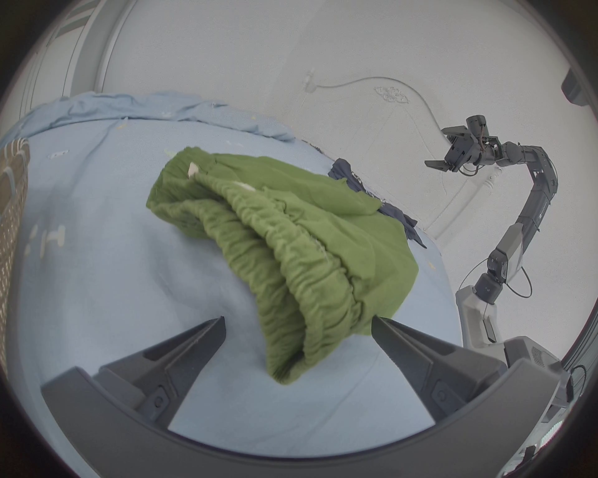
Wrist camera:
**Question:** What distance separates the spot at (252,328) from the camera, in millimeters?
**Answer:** 95 millimeters

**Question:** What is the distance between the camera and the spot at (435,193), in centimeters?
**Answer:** 65.9 centimeters

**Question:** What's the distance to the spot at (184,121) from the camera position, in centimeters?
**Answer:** 37.9 centimeters

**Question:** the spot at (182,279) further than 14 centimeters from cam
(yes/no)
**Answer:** no

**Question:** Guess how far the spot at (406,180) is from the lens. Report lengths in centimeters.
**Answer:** 74.4 centimeters

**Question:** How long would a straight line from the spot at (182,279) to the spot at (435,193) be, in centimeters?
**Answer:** 100.1 centimeters

